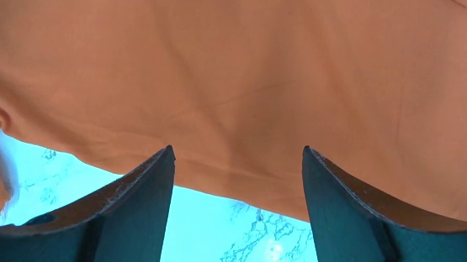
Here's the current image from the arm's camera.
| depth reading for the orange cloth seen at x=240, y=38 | 23 centimetres |
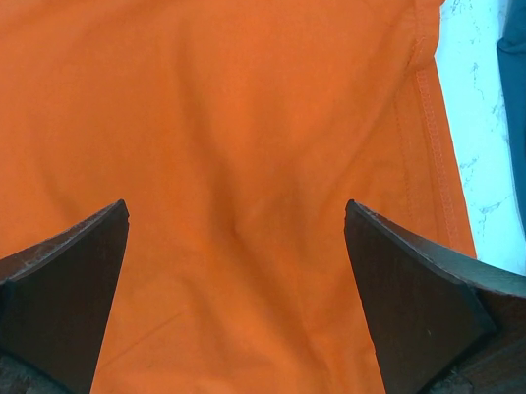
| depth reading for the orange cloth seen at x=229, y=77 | 27 centimetres |
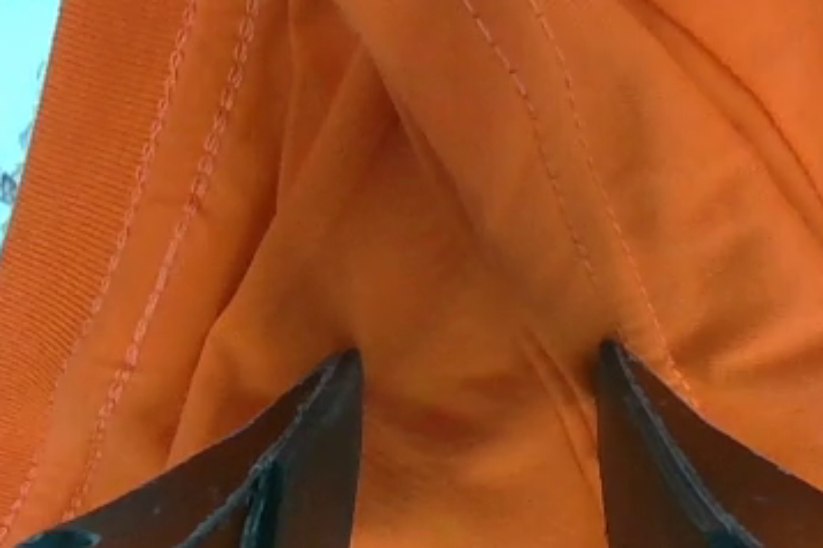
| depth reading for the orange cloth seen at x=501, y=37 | 12 centimetres |
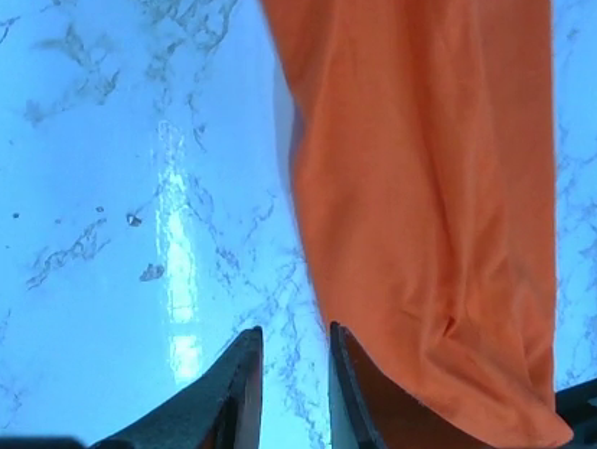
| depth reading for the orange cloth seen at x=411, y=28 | 25 centimetres |
